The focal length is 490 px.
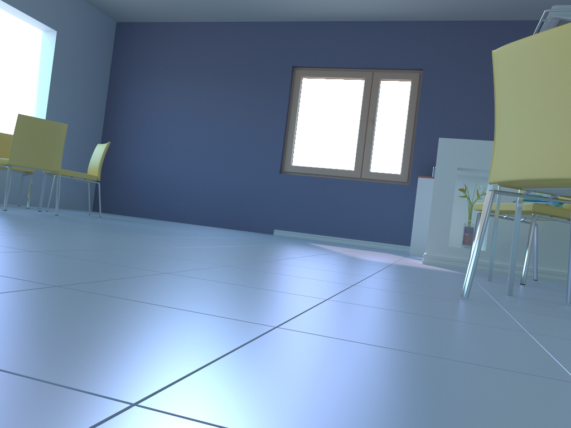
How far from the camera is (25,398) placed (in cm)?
36

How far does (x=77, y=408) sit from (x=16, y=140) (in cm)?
373

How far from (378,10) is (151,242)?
4.17 metres

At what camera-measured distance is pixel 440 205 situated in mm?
3084

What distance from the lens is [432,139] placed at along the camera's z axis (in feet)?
17.2

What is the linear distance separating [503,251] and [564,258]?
33 cm

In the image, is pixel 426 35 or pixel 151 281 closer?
pixel 151 281

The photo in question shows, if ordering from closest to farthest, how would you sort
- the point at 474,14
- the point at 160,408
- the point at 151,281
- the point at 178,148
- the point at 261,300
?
the point at 160,408, the point at 261,300, the point at 151,281, the point at 474,14, the point at 178,148

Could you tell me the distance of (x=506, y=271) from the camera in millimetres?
2948

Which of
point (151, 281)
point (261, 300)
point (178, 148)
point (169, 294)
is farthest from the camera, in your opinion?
point (178, 148)

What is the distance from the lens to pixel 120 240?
2.01m

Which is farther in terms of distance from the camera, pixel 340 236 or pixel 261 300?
pixel 340 236

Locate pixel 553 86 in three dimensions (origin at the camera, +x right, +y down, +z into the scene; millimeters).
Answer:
(655, -311, 1207)

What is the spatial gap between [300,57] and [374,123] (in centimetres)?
118

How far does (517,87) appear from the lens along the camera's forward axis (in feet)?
4.28

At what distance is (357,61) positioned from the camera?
5.52 metres

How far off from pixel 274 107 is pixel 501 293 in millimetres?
4463

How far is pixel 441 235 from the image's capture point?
3.07 metres

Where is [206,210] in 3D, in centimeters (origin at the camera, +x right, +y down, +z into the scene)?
(-96, -4, 597)

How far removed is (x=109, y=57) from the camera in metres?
6.42

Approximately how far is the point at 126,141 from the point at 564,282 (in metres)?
5.21

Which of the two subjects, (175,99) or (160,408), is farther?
(175,99)

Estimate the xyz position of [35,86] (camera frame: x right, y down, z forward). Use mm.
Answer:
(-2816, -1438, 5580)
